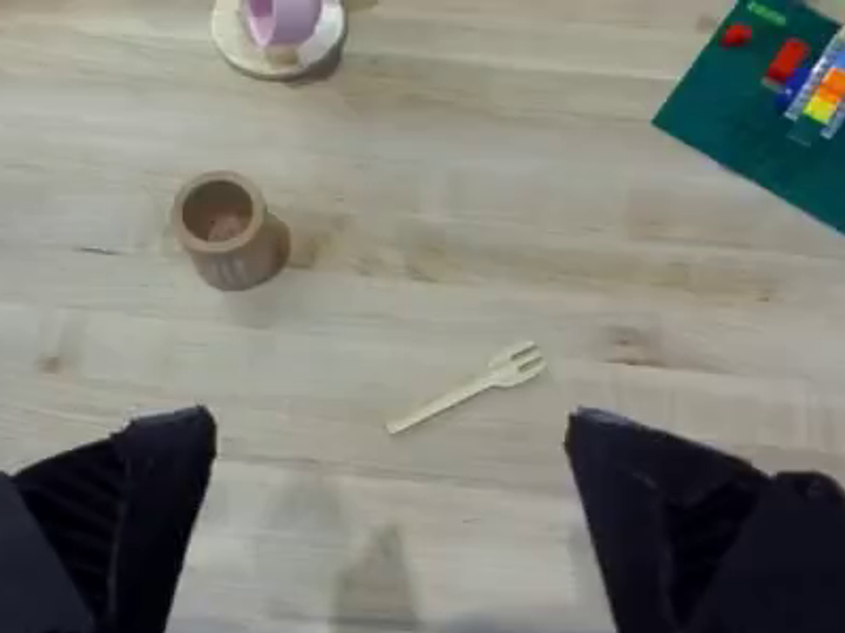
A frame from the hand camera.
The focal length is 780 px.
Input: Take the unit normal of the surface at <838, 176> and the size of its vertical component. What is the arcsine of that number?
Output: Around 88 deg
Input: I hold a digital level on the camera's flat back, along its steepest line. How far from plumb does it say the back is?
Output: Around 68 deg
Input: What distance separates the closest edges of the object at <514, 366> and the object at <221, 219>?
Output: Around 12.2 cm
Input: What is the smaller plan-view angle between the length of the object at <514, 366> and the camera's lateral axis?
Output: Around 30 deg
